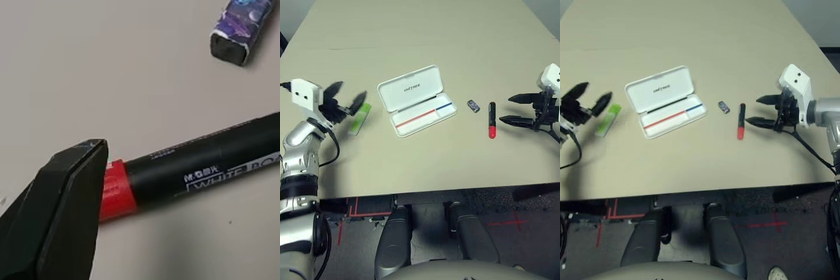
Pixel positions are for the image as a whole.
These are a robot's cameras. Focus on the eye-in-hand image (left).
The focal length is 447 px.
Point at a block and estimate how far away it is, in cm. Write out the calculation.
Position in the image: (245, 16)
Opposite edges: (226, 6), (264, 25)
Span in the image = √((264 - 226)² + (25 - 6)²) = 42 px
Actual span ≈ 1.8 cm
Depth = focal length × actual span / span in the image = 447 × 1.8 / 42 = 19.2 cm
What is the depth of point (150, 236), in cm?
16.3
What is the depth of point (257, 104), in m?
0.184
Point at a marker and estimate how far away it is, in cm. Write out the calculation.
Position in the image: (228, 157)
Opposite edges: (219, 131), (234, 179)
Span in the image = √((234 - 219)² + (179 - 131)²) = 50 px
Actual span ≈ 1.8 cm
Depth = focal length × actual span / span in the image = 447 × 1.8 / 50 = 16.1 cm
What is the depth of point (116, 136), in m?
0.176
